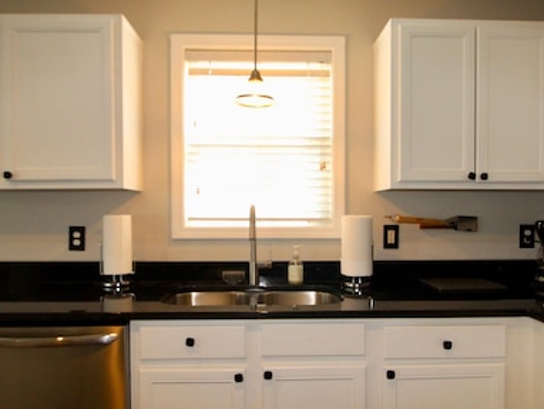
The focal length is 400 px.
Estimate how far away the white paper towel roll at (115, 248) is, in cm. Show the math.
Edges: (116, 214), (117, 276)
Actual size: about 28.3 cm
Apparent size = sqrt((117 - 116)^2 + (276 - 214)^2) = 62 px
Depth = focal length * actual size / apparent size = 400 * 28.3 / 62 = 182.6 cm
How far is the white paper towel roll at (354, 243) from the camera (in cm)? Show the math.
Edges: (356, 215), (356, 278)
Actual size: about 29.2 cm
Apparent size = 278 - 215 = 63 px
Depth = focal length * actual size / apparent size = 400 * 29.2 / 63 = 185.4 cm
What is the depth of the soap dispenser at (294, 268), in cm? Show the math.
Edges: (295, 245), (295, 285)
Actual size: about 20.2 cm
Apparent size = 285 - 245 = 40 px
Depth = focal length * actual size / apparent size = 400 * 20.2 / 40 = 202.0 cm
